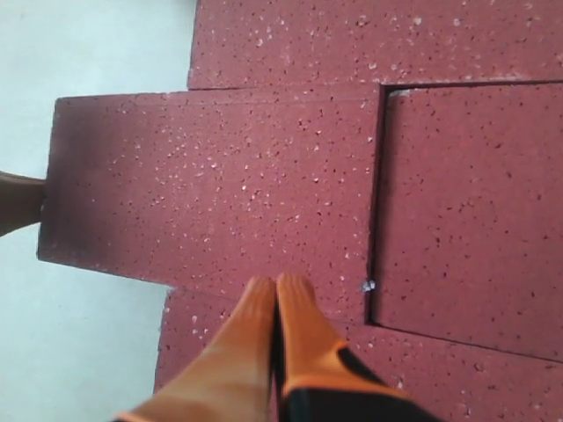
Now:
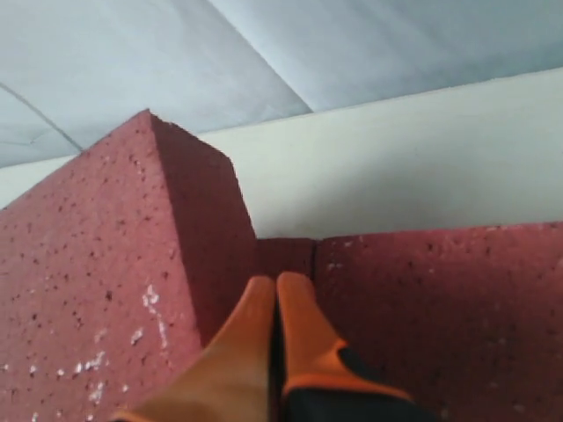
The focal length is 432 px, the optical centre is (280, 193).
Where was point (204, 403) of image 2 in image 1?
on the gripper
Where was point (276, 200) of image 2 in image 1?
out of view
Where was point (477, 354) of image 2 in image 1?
out of view
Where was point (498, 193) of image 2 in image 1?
out of view
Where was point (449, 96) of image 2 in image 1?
out of view
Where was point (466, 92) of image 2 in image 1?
out of view
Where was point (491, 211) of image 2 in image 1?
out of view
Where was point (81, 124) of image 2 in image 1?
out of view
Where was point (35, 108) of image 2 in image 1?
out of view
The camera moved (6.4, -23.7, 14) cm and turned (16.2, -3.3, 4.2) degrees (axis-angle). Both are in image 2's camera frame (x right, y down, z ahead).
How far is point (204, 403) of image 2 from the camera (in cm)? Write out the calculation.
Same point in image 1: it moves with the camera, so can't triangulate
Depth ≈ 6.2 cm
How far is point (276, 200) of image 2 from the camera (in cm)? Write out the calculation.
Same point in image 1: out of view, so can't triangulate
Depth ≈ 23.1 cm
